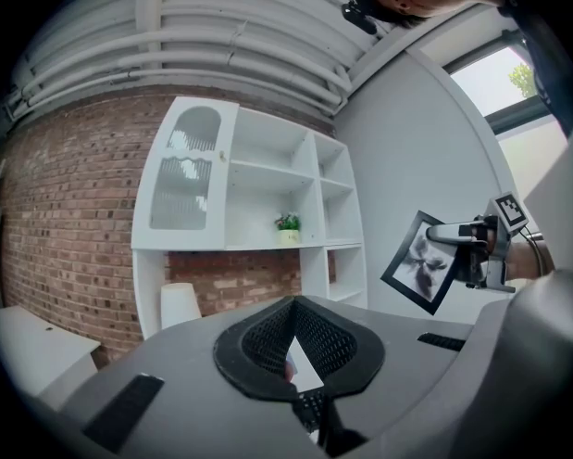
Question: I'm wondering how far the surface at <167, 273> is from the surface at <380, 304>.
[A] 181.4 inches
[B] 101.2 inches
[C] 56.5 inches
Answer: C

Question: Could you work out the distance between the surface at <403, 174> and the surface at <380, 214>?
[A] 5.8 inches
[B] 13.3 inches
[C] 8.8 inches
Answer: B

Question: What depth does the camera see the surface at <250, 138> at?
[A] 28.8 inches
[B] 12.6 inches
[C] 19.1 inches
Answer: A

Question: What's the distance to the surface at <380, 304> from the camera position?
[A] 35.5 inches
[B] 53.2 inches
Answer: A

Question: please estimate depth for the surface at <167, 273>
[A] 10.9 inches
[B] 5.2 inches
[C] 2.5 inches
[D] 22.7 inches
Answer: D

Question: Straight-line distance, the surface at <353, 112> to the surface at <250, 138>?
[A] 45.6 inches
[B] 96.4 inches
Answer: A

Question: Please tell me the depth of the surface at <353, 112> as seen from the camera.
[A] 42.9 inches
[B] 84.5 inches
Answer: A

